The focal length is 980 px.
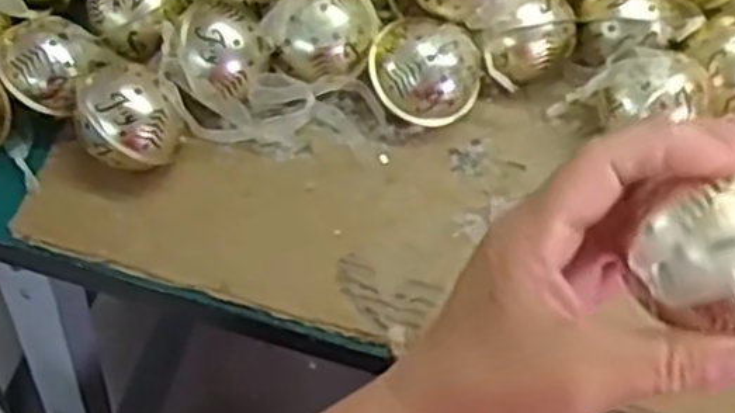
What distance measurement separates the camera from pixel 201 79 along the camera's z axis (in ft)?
1.677

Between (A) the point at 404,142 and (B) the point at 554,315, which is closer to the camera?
(B) the point at 554,315

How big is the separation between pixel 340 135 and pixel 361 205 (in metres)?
0.048

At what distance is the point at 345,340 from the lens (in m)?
0.477

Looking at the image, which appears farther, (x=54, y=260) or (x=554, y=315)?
(x=54, y=260)

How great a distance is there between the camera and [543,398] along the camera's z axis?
1.034 ft

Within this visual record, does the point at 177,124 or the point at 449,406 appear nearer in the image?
the point at 449,406

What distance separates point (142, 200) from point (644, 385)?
29.6cm

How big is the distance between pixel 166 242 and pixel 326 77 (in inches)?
5.01

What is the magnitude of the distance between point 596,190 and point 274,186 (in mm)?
241

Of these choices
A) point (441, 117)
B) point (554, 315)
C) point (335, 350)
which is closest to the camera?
point (554, 315)

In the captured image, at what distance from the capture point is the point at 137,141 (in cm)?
48.3

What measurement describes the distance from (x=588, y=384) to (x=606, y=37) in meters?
0.296

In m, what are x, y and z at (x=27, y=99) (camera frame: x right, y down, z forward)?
(-0.180, -0.057, 0.500)

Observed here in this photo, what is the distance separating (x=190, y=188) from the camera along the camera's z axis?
1.704 feet

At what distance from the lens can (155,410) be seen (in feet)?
3.746

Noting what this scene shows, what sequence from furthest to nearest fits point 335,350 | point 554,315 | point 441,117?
point 441,117 → point 335,350 → point 554,315

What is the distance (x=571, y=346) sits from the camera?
31.4cm

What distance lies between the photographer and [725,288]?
0.308m

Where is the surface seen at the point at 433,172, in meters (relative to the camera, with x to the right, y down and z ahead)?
(0.035, -0.019, 0.539)

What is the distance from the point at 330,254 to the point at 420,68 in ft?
0.363

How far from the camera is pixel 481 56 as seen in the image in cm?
53.5

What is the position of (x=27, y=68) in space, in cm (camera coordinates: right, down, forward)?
(-18.0, -7.4, 50.1)
